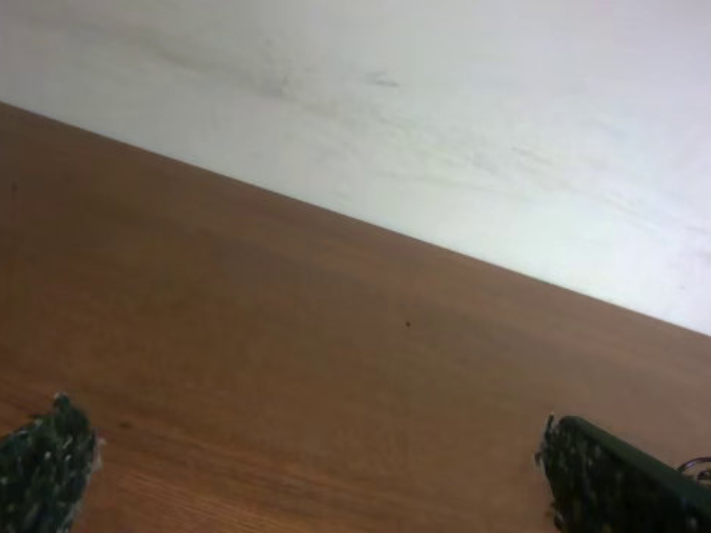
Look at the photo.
**The spot at (397, 250) or the spot at (671, 441): which one is nearer the camera?**
The spot at (671, 441)

**How far into the scene is the spot at (658, 287), counting from the camera? Round it. Write numbers in words.**
Sixty-four centimetres

**How far into the scene is the spot at (399, 236), counting from the camera? Round it. Write numbers in words.**
Sixty-three centimetres

**Give me the depth of the spot at (411, 208). Round it. Write numbers in words.**
Sixty-two centimetres

**Which object, the spot at (73, 304) or the spot at (455, 364), has more distance to the camera?**
The spot at (455, 364)

**Please give distance of the spot at (397, 250) from the spot at (671, 441). Round it. Write numbers in words.**
Thirty-two centimetres

